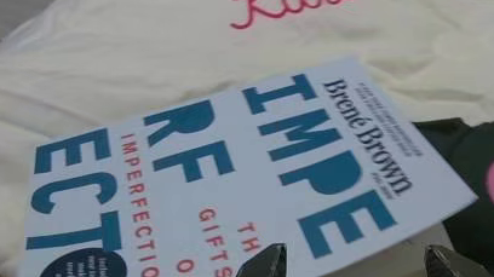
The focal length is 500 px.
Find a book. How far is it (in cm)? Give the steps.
Position in the image: (218, 189)
Endpoints: (22, 261), (427, 140)
Span in the image = √((427 − 22)² + (261 − 140)²) = 423 px
True span ≈ 19.1 cm
Depth = focal length × true span ÷ span in the image = 500 × 19.1 ÷ 423 = 22.6 cm
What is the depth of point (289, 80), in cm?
29.4
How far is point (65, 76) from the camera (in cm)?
30.1
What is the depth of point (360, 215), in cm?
22.3
